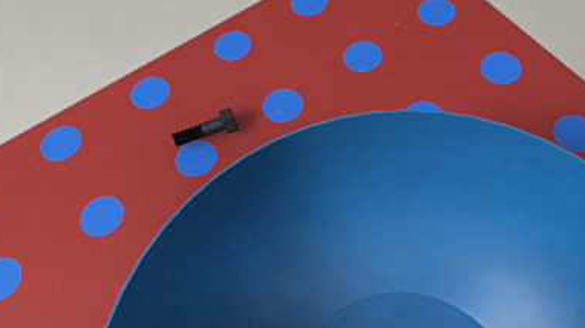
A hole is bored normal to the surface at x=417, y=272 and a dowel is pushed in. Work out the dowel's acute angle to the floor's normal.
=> Roughly 34°
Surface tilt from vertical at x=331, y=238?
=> Roughly 46°
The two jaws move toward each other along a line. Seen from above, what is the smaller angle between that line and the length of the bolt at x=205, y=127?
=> Roughly 21°
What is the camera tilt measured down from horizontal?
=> Roughly 59°
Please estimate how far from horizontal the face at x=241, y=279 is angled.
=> Roughly 55°
